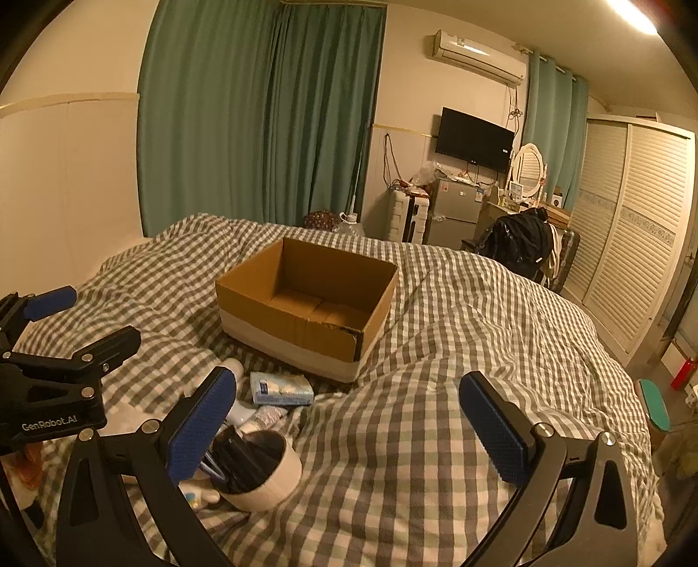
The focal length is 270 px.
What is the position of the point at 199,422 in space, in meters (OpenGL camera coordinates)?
(-0.049, -0.043, -0.072)

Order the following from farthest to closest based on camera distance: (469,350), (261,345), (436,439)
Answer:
1. (261,345)
2. (469,350)
3. (436,439)

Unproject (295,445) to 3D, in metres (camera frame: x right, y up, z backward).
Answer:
(-0.050, -0.150, -0.230)

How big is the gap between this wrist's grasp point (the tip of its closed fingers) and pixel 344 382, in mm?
223

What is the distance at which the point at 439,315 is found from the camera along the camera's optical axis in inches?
17.93

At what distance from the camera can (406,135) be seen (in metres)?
1.979

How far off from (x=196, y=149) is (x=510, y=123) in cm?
253.9

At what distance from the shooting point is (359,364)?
0.322 meters

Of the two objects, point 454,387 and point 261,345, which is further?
point 261,345

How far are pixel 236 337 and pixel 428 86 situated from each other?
244.4 centimetres

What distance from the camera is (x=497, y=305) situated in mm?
452

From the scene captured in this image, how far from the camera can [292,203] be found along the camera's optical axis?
235.2 centimetres

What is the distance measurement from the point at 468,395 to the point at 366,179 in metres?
2.341

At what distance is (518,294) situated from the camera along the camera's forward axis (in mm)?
504

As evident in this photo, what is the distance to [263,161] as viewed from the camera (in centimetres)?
206.2

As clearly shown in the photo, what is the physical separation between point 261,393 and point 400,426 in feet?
0.550

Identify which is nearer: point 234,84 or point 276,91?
point 234,84

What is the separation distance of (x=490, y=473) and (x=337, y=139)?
8.168ft

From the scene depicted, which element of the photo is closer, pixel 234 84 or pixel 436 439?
pixel 436 439

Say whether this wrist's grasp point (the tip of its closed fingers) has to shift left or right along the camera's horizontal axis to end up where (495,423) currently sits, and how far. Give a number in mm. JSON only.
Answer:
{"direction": "right", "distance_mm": 49}

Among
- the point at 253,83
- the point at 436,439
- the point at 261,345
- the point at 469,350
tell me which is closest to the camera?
the point at 436,439

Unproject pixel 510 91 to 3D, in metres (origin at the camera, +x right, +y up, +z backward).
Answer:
(1.539, 1.891, -1.646)

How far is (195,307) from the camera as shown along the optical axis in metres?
0.394

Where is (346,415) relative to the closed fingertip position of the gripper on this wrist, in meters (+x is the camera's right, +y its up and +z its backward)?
(-0.002, -0.074, -0.098)

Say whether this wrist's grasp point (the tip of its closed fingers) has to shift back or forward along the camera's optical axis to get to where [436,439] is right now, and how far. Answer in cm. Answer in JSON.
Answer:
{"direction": "forward", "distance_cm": 3.3}

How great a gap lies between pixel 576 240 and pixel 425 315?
2551 millimetres

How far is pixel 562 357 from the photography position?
0.411 metres
